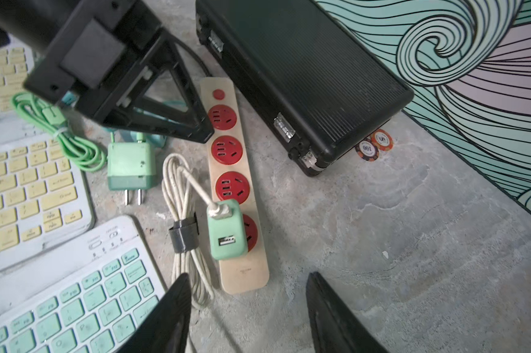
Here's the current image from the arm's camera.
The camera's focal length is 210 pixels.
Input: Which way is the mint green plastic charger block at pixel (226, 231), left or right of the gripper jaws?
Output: Left
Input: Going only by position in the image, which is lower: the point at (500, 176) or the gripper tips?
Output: The gripper tips
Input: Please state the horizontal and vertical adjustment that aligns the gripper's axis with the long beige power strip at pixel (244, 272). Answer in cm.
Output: Left by 0.1 cm, down by 7.8 cm
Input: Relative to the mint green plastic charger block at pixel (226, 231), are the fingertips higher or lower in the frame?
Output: Lower
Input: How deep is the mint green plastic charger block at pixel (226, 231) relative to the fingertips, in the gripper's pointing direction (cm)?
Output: 5.5 cm
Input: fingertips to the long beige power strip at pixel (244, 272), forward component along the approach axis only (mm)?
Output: 68 mm
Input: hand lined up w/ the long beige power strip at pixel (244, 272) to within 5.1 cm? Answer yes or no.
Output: No
